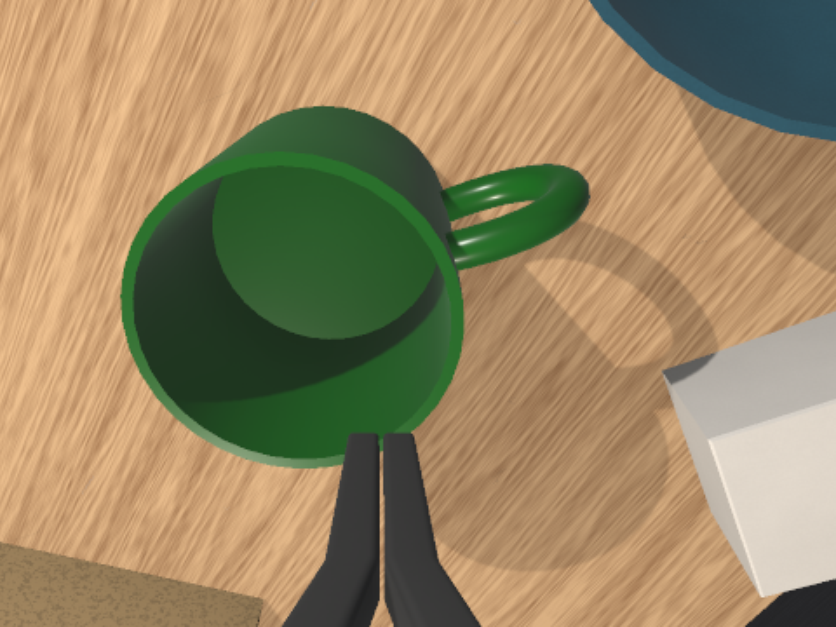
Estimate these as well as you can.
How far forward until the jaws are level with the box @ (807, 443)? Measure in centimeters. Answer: 7.4 cm from the fingertips.
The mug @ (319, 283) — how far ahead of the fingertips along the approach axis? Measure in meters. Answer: 0.121 m from the fingertips.
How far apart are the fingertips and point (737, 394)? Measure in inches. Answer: 5.9 in.
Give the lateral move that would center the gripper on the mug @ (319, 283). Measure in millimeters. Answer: 20 mm to the left to line up with the mug @ (319, 283).
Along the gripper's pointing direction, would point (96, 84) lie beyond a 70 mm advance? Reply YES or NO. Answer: YES.
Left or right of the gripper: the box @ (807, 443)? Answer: It's right for the box @ (807, 443).
